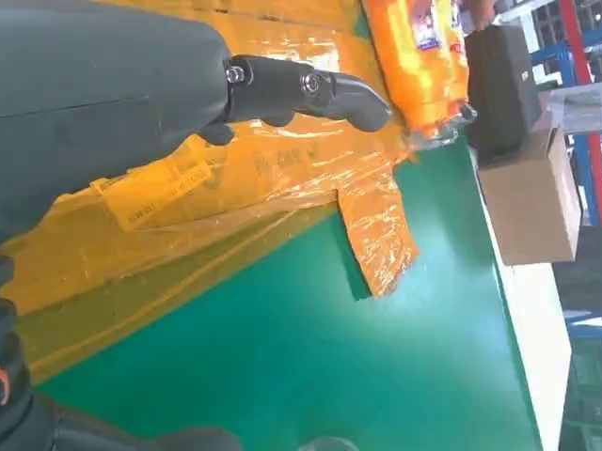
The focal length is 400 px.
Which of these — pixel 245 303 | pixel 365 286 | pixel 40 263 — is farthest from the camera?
pixel 365 286

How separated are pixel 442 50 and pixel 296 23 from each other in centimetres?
21.1

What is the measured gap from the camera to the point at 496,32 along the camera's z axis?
68.5cm

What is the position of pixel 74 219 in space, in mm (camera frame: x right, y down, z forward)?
(-115, -3, 202)

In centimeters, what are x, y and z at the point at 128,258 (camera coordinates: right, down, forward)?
(-9.6, 1.9, 22.2)

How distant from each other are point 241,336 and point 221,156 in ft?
0.42

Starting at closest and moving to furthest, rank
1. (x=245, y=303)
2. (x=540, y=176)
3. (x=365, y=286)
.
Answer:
(x=245, y=303) → (x=365, y=286) → (x=540, y=176)

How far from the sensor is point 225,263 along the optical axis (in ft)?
0.91

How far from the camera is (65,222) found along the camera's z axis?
19.8 centimetres

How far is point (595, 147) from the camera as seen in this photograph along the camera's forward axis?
77.09 inches

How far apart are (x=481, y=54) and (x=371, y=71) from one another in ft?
1.04

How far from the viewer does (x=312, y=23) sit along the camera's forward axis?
422mm

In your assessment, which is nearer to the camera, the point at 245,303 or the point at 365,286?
the point at 245,303

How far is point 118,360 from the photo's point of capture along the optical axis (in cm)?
21.3

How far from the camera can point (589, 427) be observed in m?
2.16

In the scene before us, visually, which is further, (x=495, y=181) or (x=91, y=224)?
(x=495, y=181)

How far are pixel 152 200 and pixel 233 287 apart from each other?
0.08 m

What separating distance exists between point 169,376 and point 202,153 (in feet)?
0.47

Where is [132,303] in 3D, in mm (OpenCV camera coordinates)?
(-95, 44, 224)

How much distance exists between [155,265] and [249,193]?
9.2 cm

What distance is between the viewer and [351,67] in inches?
18.31

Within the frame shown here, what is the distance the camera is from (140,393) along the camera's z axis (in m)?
0.22
